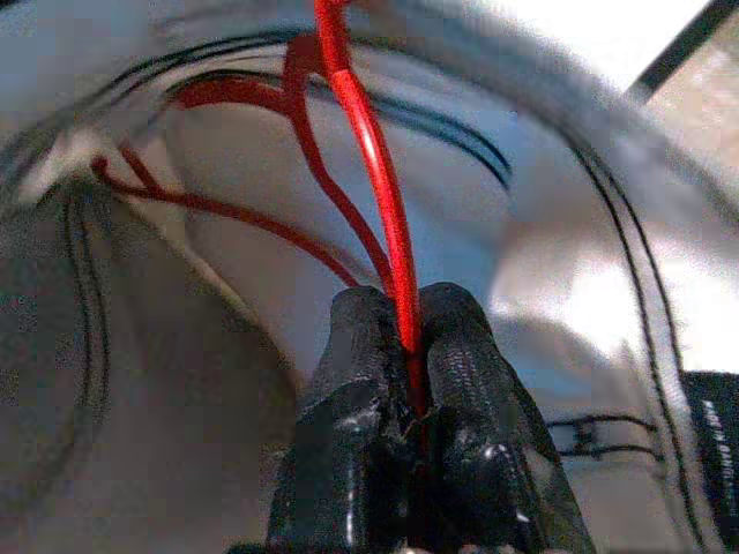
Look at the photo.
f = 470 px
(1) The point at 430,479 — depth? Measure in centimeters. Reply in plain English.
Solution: Looking through the camera, the point at 430,479 is about 6.5 centimeters away.
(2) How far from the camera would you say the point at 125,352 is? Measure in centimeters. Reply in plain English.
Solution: The point at 125,352 sits 20.2 centimeters from the camera.
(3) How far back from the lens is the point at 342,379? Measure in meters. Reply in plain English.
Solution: The point at 342,379 sits 0.063 meters from the camera.
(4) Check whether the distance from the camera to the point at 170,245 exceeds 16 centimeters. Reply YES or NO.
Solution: YES
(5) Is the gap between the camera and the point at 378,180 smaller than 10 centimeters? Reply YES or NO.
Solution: YES
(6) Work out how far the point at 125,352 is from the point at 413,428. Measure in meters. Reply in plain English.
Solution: The distance separating the point at 125,352 and the point at 413,428 is roughly 0.178 meters.
